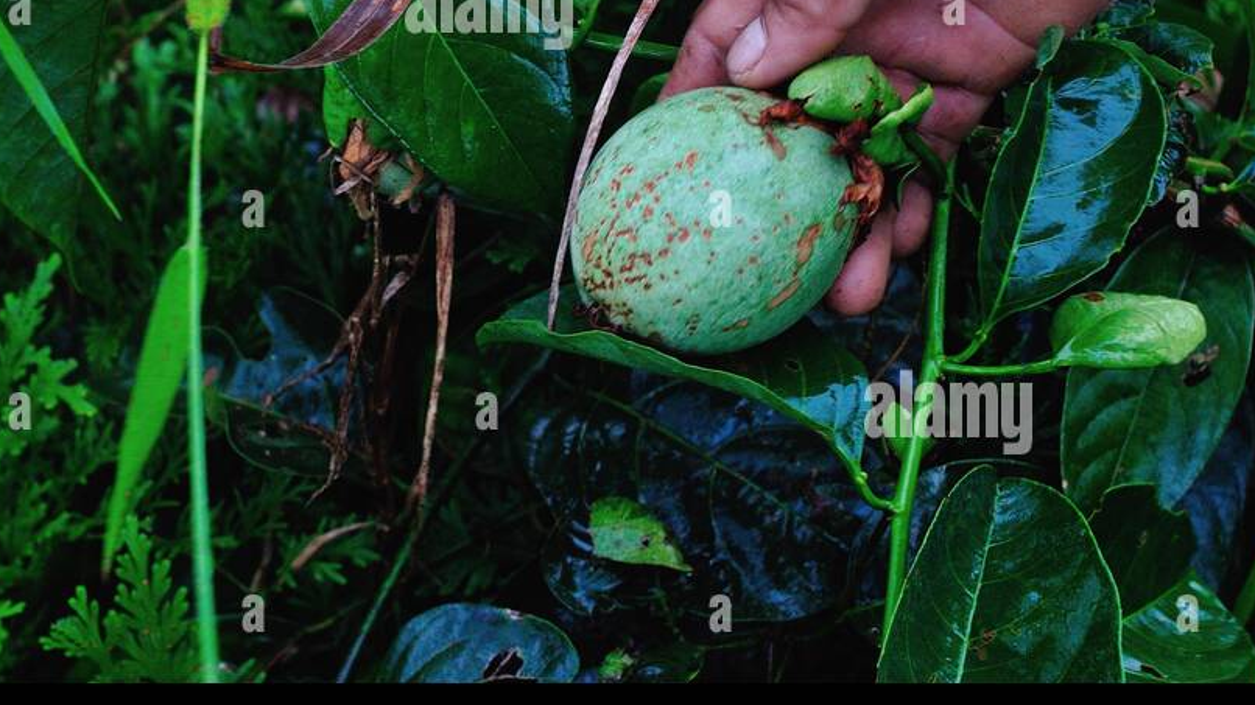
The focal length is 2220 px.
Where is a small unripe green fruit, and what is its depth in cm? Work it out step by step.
Pixel: (712, 221)
Edge pixels: (581, 291), (840, 156)
Span in pixels = sqrt((840 - 581)**2 + (291 - 156)**2) = 292 px
Real span ~ 6.6 cm
Distance = focal length * real span / span in pixels = 2220 * 6.6 / 292 = 50.2 cm
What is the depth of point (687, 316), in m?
0.493
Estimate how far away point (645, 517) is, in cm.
54.6
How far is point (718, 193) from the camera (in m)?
0.494
